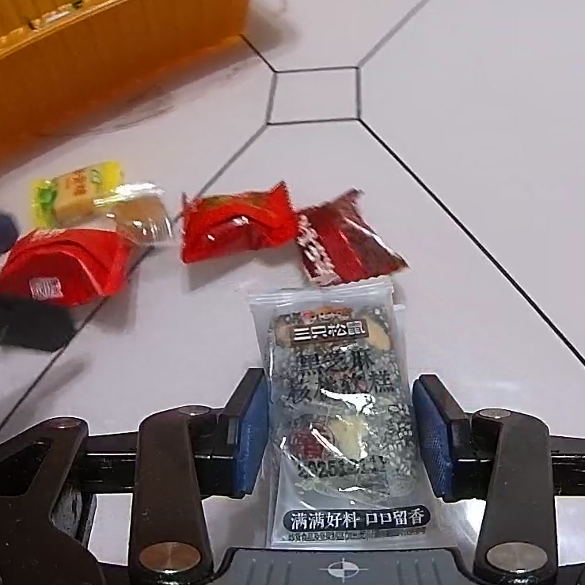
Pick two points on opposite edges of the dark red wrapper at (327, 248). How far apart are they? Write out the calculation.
Physical span ≈ 2.8 cm
Opposite edges: (301, 259), (372, 231)
Apparent span = sqrt((372 - 301)^2 + (259 - 231)^2) = 76 px
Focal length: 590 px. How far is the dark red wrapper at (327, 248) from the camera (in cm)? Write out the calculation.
Distance = focal length * physical span / apparent span = 590 * 2.8 / 76 = 21.7 cm
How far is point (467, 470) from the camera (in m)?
0.094
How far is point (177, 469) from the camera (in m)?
0.075
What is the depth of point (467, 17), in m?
0.341
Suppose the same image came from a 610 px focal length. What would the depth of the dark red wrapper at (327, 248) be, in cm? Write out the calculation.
Distance = focal length * physical span / apparent span = 610 * 2.8 / 76 = 22.5 cm
